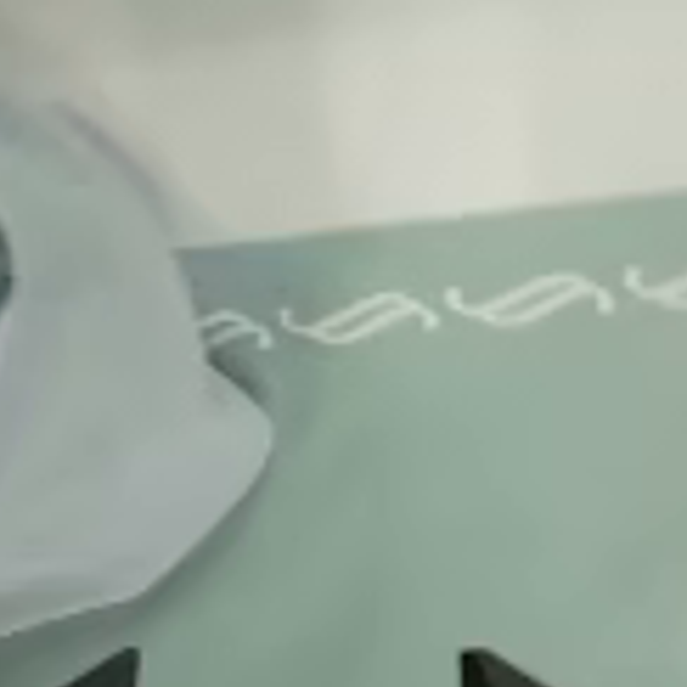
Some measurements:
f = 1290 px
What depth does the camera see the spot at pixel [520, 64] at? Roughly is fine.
It's roughly 27 centimetres from the lens.
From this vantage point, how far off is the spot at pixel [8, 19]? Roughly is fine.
Somewhere near 28 centimetres.
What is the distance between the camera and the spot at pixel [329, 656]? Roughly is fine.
Approximately 29 centimetres.
